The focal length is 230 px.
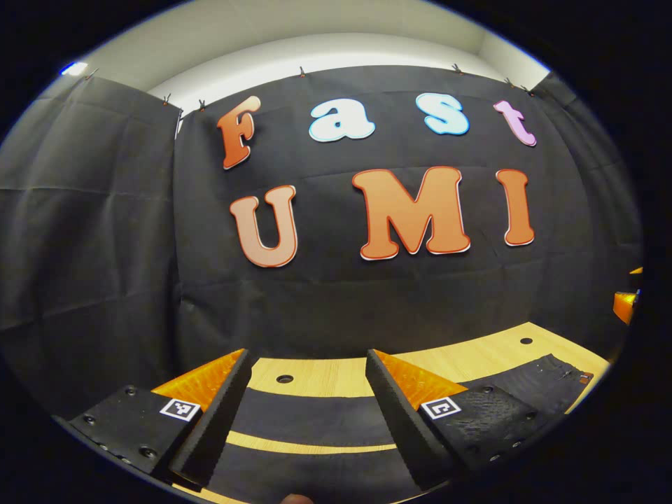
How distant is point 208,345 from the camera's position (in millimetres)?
741

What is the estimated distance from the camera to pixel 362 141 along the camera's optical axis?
61.5 cm

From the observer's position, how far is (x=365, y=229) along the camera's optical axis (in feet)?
2.12

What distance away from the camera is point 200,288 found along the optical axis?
74.6cm

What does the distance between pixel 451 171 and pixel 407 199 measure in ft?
0.57

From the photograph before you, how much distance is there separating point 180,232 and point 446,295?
1.01m

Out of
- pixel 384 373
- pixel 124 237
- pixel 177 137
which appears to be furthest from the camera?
pixel 177 137

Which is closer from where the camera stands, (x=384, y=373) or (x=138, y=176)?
(x=384, y=373)

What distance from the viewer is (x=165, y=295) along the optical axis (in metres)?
0.67

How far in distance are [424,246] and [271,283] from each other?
0.50 m

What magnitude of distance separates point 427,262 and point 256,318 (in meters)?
0.61

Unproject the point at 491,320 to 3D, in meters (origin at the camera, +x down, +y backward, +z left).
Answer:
(0.254, -0.590, -0.538)

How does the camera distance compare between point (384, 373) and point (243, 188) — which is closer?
point (384, 373)

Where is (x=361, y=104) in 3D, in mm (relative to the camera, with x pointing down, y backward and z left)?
(-561, -598, -106)

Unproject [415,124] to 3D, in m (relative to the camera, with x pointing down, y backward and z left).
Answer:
(-0.451, -0.565, -0.264)

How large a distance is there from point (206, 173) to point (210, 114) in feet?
1.20

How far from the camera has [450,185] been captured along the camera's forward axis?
1.864 feet

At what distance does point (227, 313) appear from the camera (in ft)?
2.43

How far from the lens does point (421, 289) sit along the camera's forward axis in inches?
25.83

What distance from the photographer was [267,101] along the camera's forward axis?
65.7 centimetres

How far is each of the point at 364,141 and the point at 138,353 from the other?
3.674 feet

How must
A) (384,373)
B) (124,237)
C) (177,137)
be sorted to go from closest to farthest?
(384,373)
(124,237)
(177,137)

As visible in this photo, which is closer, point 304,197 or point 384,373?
point 384,373
